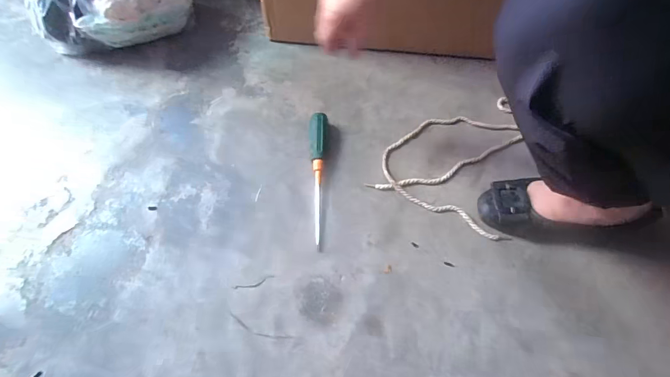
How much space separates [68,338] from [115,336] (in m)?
0.06

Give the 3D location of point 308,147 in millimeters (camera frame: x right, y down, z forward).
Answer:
(-44, -67, 589)

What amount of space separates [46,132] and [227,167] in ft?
1.03

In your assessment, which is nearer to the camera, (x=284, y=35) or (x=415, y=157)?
(x=415, y=157)

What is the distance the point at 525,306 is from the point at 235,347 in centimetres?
38.2

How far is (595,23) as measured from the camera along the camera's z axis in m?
0.24

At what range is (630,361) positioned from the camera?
0.45 meters

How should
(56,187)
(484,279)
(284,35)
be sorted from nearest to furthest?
(484,279) → (56,187) → (284,35)

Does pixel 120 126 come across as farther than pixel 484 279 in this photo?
Yes

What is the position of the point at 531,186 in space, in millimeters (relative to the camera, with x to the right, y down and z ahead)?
(287, -2, 528)

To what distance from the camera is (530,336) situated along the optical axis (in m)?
0.46

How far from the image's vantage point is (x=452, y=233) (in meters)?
0.53

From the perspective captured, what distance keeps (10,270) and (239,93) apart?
0.42 metres

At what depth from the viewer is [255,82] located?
663 millimetres

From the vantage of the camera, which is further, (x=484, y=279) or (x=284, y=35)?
(x=284, y=35)

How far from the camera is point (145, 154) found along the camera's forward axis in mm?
584

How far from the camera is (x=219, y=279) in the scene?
49.1 centimetres

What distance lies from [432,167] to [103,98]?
22.66 inches

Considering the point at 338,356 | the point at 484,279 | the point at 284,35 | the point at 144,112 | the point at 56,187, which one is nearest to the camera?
the point at 338,356

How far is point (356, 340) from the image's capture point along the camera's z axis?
458 millimetres

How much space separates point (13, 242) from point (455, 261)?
622mm

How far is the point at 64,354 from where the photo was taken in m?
0.44

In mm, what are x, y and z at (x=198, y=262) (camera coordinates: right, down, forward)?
(-189, 103, 500)
